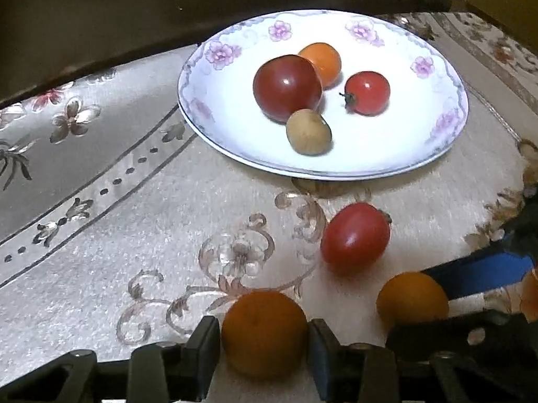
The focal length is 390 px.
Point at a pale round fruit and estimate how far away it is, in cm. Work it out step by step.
Location: (307, 129)
Edges: (286, 132), (331, 132)
Span in pixels = 331 − 286 = 45 px
Actual span ≈ 2.4 cm
Depth = focal length × actual span ÷ span in pixels = 390 × 2.4 ÷ 45 = 20.8 cm
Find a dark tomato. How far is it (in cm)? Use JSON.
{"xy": [286, 84], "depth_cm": 20.7}
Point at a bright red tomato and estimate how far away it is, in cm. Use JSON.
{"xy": [368, 89], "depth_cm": 21.9}
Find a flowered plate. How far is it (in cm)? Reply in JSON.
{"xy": [423, 119], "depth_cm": 22.2}
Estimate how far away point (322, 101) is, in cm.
24.2
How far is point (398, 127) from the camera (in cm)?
22.6
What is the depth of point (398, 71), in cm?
24.9
